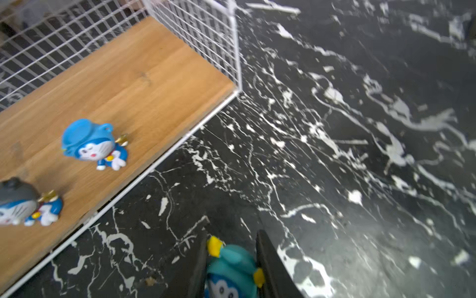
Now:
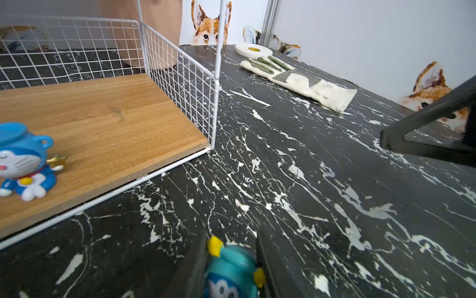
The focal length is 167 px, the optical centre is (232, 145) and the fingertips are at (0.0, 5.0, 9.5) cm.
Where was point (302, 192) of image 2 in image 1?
[340, 118]
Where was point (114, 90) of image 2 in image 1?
[130, 49]
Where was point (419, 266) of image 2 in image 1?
[467, 171]
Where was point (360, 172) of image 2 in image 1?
[418, 77]
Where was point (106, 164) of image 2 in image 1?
[155, 130]
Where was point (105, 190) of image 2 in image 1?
[163, 151]
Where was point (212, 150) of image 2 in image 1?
[240, 92]
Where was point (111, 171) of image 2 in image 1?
[161, 136]
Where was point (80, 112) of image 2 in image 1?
[114, 85]
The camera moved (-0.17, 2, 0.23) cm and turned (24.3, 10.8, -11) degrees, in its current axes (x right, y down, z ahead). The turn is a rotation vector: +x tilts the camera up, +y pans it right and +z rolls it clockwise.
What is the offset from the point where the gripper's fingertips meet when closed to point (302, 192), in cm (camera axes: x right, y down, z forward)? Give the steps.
In image 1: (340, 118)
Lens distortion: small, but non-square pixels can throw off triangulation
Estimated depth ≈ 17.3 cm
Right of the camera ≈ 7.3 cm
Down from the camera ≈ 4.6 cm
Offset = (right, down, depth) - fingertips = (7.3, 4.6, 17.3) - (0.0, 5.0, 9.5) = (7.3, -0.4, 7.8) cm
Between the fingers? no
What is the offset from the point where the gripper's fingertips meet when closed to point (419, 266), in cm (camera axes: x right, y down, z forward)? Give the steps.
In image 1: (467, 171)
Lens distortion: small, but non-square pixels can throw off triangulation
Estimated depth ≈ 13.9 cm
Right of the camera ≈ 15.6 cm
Down from the camera ≈ 9.5 cm
Offset = (right, down, depth) - fingertips = (15.6, 9.5, 13.9) - (0.0, 5.0, 9.5) = (15.6, 4.5, 4.4) cm
Between the fingers? no
